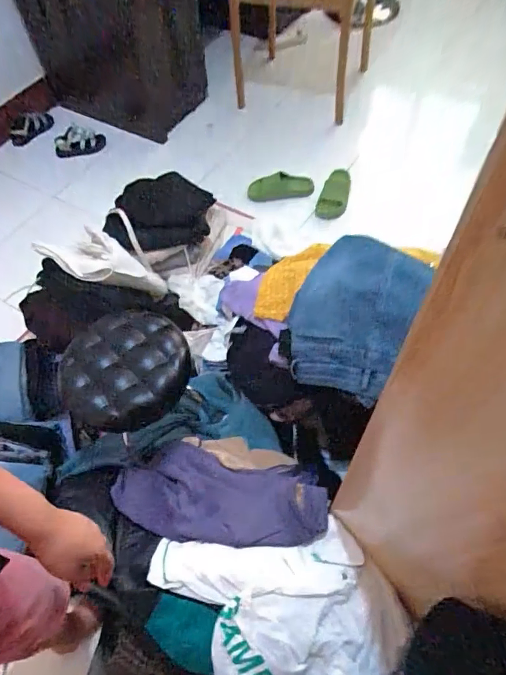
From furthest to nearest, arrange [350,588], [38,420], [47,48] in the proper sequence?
[47,48]
[38,420]
[350,588]

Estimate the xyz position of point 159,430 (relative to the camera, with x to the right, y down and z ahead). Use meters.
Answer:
(-0.257, 0.257, 1.152)

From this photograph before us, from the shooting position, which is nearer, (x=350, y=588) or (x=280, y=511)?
(x=350, y=588)

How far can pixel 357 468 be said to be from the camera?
816 mm

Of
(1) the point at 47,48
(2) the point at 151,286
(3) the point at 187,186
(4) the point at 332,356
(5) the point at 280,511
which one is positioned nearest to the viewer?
(5) the point at 280,511

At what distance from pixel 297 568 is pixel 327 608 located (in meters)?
0.081

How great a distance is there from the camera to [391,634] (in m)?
0.696

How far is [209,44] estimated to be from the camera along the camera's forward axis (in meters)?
1.833

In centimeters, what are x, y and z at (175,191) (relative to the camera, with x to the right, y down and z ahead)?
(-26.4, -48.7, 151.7)

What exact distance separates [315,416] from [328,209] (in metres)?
0.899

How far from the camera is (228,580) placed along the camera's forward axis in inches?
28.71

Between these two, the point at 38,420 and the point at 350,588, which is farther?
the point at 38,420

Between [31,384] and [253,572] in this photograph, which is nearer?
[253,572]

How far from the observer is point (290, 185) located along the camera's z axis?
1.650m

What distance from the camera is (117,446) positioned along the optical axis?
3.752 feet

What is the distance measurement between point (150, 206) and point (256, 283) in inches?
20.48

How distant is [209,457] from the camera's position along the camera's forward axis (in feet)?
3.230

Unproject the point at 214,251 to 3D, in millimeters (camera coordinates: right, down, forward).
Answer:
(-142, -308, 1626)

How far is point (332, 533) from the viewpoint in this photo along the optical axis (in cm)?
80.3

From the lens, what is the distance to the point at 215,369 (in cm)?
124.6

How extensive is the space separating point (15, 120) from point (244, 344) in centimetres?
161.2

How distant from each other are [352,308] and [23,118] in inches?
70.87

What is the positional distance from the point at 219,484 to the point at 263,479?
0.315 feet
